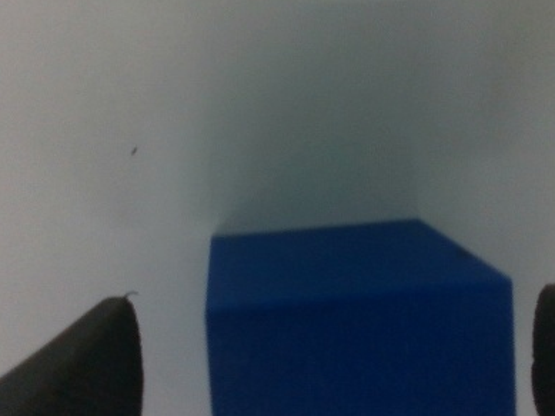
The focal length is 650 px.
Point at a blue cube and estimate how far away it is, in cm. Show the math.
Location: (358, 315)
Edge pixels: (207, 325), (511, 325)
Size in pixels = 511 − 207 = 304 px
Real size ≈ 5.7 cm
Distance from the camera = focal length × real size / size in pixels = 650 × 5.7 / 304 = 12.2 cm
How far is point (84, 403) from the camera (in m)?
0.095
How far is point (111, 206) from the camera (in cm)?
15.0
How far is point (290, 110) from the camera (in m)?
0.154
